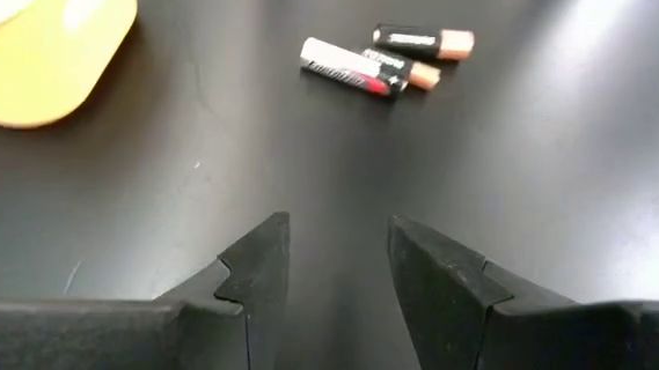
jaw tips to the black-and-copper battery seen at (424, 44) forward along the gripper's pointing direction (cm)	10.6
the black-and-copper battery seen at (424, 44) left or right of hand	right
